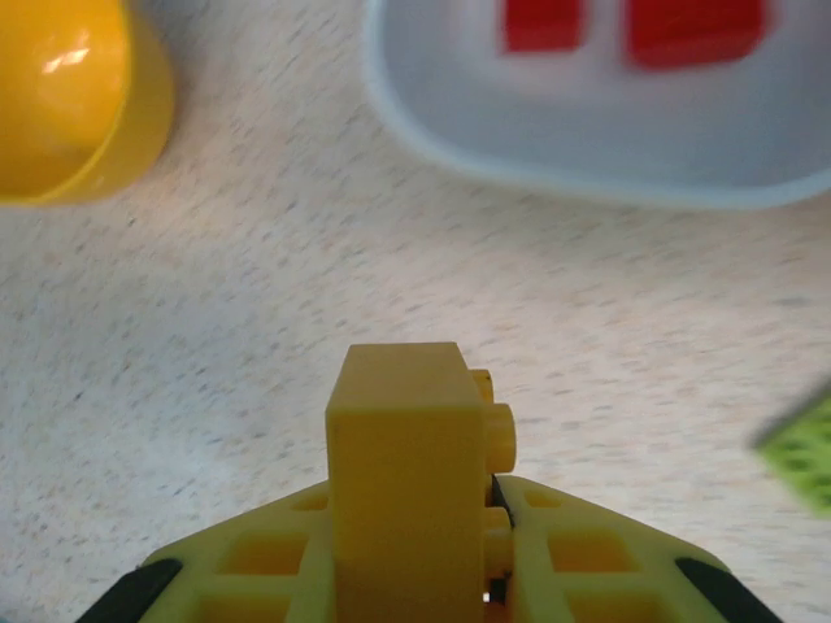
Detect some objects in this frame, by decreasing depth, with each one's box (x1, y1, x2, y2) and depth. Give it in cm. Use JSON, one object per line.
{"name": "yellow bowl", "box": [0, 0, 174, 205], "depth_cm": 25.3}
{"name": "translucent plastic container", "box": [366, 0, 831, 210], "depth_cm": 19.2}
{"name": "green toy brick", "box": [756, 383, 831, 518], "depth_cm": 18.3}
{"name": "red block", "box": [626, 0, 769, 70], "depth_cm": 18.1}

